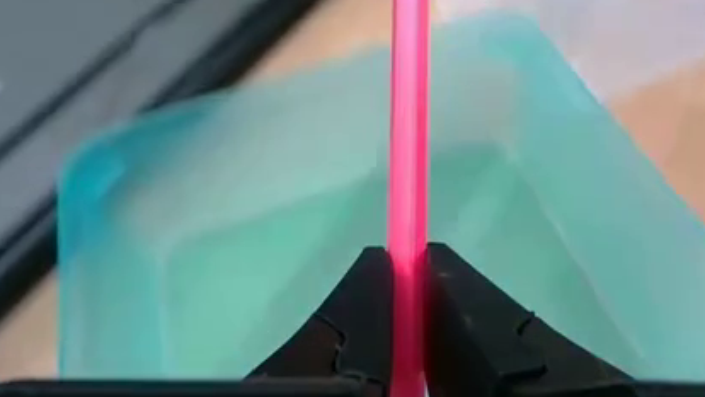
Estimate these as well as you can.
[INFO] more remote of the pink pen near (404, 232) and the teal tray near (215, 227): the teal tray
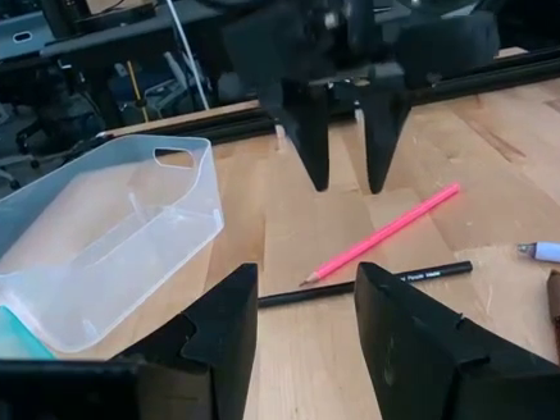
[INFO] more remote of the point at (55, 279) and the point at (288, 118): the point at (288, 118)
